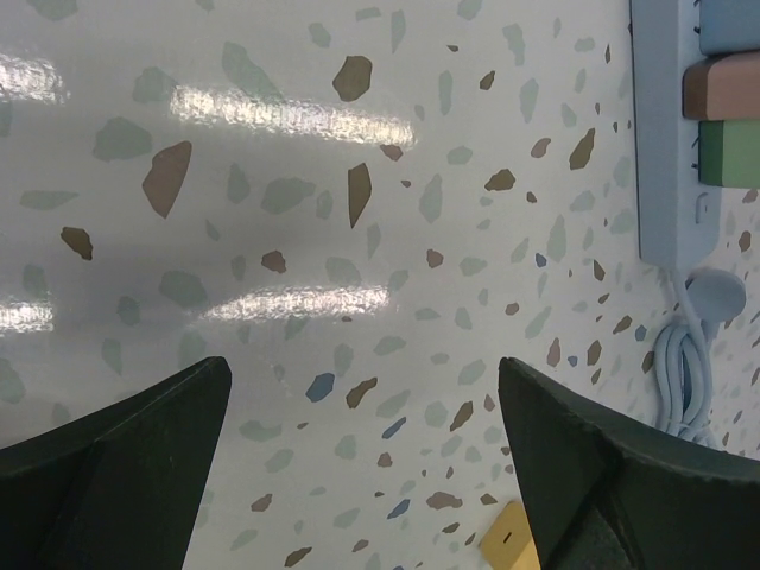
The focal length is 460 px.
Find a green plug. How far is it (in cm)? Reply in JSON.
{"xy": [728, 154], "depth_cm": 24.5}
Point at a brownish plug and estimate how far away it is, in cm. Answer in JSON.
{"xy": [723, 87], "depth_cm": 22.8}
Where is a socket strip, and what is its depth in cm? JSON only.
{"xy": [667, 177], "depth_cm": 26.5}
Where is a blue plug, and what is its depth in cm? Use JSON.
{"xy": [728, 24], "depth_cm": 22.7}
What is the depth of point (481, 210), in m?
0.232
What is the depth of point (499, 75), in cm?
21.3
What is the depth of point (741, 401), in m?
0.462
